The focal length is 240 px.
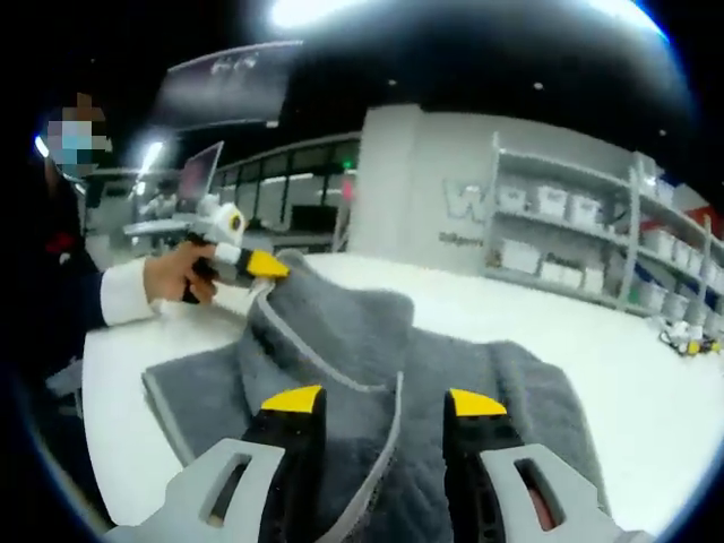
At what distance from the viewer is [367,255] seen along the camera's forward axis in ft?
9.57

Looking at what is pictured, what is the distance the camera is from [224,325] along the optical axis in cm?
28.3

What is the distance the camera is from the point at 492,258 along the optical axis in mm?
2362

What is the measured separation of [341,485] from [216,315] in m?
0.31

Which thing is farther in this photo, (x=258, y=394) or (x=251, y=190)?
(x=251, y=190)

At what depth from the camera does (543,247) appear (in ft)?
7.14

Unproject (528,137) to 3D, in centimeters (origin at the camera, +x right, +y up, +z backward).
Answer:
(178.6, 170.2, -203.7)

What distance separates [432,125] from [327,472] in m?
3.28

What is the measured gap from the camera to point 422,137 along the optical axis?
2603 millimetres

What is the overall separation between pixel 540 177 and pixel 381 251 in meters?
2.07

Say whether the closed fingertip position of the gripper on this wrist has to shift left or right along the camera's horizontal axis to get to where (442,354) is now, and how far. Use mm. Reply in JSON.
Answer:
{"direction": "right", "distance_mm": 71}

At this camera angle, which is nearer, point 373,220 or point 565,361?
point 565,361

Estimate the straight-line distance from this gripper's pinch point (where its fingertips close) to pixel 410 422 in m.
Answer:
0.07

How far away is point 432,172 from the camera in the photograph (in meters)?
2.63

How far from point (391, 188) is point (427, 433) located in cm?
279.8

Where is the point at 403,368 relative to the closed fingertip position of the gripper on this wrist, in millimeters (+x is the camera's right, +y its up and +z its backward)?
(17, -36, -115)

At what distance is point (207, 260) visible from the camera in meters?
0.26

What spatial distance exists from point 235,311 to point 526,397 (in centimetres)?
41.0

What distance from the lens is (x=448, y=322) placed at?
413 millimetres

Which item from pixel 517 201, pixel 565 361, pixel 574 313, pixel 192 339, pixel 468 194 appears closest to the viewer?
pixel 192 339

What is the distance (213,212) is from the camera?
281 millimetres

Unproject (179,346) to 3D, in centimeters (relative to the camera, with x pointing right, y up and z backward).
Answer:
(-23.0, -7.5, -20.3)

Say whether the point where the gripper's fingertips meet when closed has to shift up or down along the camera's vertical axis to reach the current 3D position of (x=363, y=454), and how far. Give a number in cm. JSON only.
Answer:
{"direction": "down", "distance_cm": 5.3}

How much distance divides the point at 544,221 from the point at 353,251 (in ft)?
7.16

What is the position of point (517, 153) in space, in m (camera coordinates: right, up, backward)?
(1.254, 1.150, -1.660)

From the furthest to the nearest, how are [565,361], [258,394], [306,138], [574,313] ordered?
[306,138] > [574,313] > [565,361] > [258,394]

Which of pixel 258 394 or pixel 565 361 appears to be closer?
pixel 258 394
